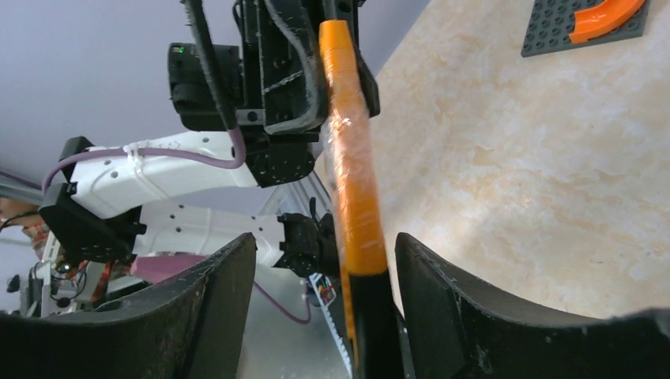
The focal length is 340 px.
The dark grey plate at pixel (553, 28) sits 447 mm from the camera.
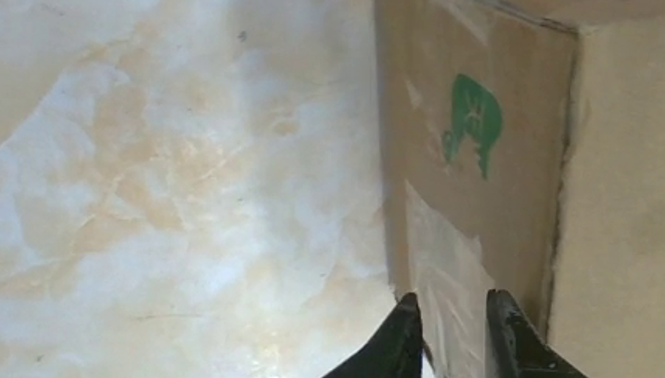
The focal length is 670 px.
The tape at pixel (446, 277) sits 191 mm from the camera.
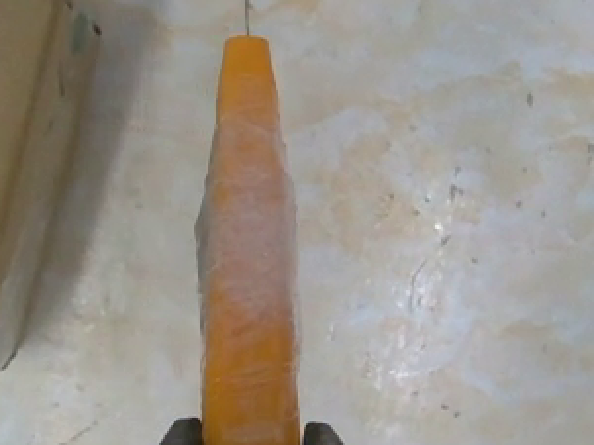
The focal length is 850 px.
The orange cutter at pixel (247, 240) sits 145 mm from the camera.
